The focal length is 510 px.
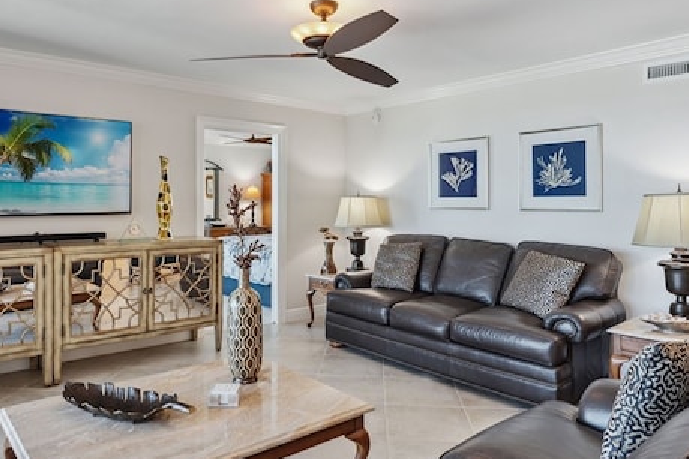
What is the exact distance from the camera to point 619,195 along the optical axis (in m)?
3.77

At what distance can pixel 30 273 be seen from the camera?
328cm

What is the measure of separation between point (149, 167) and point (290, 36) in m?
1.79

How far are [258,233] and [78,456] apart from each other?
7.23m

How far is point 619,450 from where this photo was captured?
1427 millimetres

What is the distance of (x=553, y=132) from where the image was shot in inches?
160

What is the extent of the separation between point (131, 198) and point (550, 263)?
3267 millimetres

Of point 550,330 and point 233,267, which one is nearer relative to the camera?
point 550,330

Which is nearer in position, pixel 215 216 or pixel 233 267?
pixel 233 267

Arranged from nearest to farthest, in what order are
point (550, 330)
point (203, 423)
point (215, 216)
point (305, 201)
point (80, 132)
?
point (203, 423)
point (550, 330)
point (80, 132)
point (305, 201)
point (215, 216)

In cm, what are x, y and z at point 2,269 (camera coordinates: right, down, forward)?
(-218, 25, 317)

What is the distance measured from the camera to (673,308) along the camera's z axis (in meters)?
3.25

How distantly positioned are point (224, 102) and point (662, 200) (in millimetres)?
3567

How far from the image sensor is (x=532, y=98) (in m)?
4.20

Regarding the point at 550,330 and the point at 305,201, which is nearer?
the point at 550,330

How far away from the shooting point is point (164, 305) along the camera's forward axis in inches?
154

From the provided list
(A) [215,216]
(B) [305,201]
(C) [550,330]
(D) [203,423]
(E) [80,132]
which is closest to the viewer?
(D) [203,423]

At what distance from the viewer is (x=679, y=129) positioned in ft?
11.4

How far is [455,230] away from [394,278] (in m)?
0.81

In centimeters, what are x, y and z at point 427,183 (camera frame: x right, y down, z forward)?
(80, -45, 499)

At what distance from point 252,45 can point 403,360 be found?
8.22ft

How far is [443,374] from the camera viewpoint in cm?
360

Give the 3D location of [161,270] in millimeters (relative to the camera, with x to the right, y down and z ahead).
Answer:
(-1407, 313, 3874)
